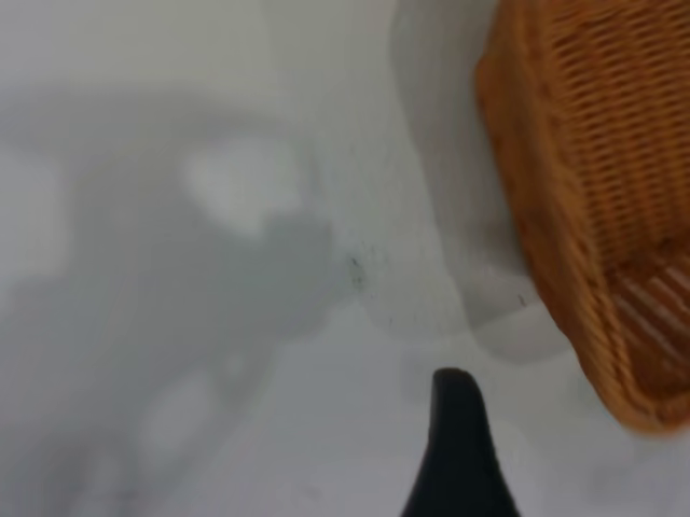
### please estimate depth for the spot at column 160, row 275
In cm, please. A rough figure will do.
30cm

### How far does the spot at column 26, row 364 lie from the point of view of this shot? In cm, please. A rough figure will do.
29cm

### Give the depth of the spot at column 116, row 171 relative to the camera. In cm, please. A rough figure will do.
29cm

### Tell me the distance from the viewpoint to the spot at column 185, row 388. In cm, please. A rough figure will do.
31cm

